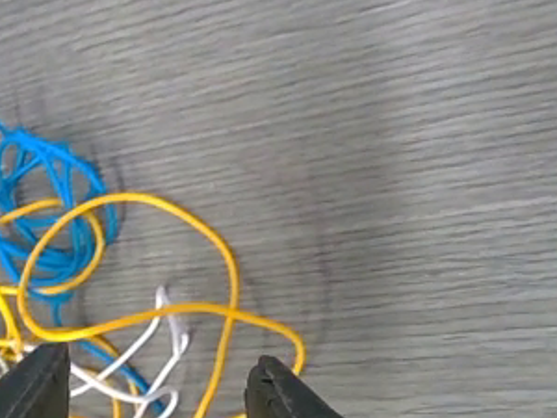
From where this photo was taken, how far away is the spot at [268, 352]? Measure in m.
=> 0.202 m
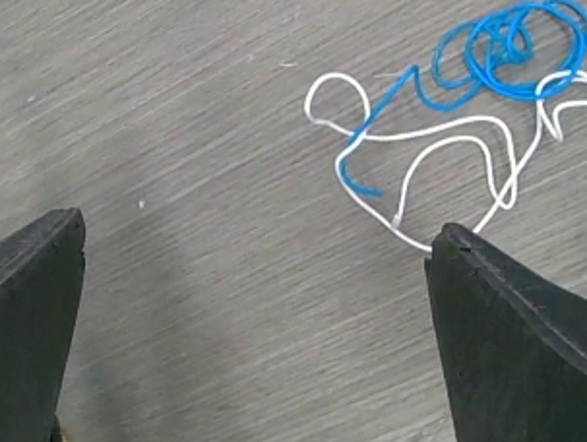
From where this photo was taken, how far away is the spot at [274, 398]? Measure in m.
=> 0.327 m
